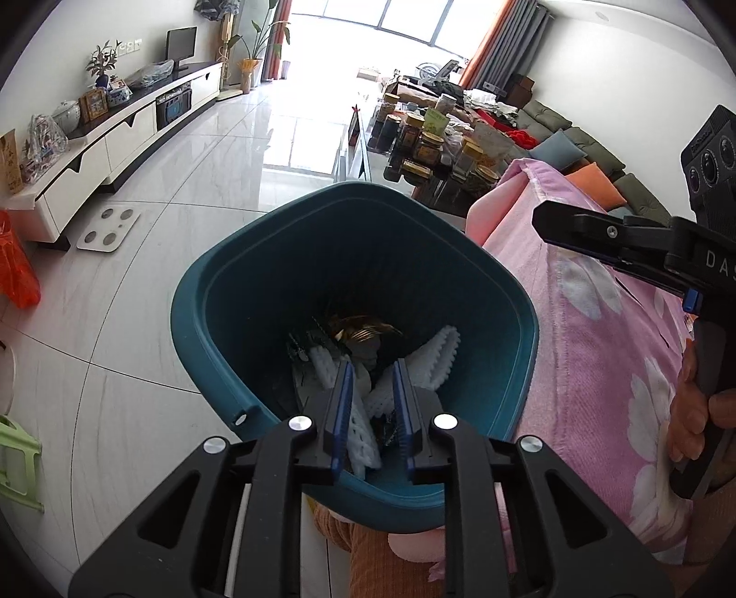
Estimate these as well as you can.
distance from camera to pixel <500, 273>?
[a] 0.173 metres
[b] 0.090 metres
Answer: a
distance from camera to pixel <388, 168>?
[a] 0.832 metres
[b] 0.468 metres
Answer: a
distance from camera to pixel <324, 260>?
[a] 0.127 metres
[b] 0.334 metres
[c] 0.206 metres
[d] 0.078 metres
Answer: c
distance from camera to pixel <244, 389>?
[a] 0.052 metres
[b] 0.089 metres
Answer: b
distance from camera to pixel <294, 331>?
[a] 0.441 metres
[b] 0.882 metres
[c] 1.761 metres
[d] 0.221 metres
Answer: d
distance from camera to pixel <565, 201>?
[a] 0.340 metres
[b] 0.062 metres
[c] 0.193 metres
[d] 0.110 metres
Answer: c
